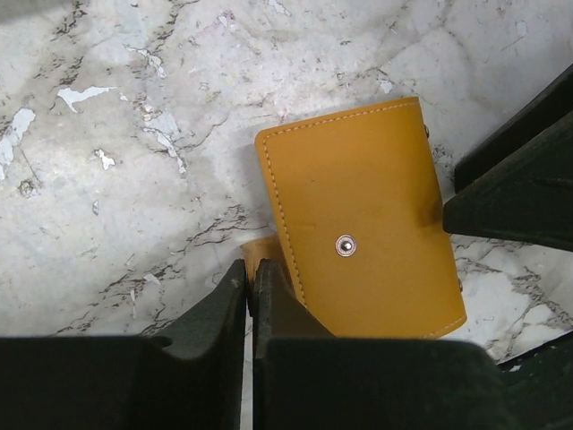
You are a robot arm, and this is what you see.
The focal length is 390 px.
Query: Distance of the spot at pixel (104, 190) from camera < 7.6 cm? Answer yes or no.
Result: no
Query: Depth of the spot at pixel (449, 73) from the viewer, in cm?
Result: Roughly 18.9 cm.
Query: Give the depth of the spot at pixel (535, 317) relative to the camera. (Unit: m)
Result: I'd estimate 0.209 m.
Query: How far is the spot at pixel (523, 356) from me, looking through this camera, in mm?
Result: 211 mm.
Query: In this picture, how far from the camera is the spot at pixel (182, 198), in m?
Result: 0.158 m or so.
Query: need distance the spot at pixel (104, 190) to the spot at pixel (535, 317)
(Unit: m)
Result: Just about 0.222 m.
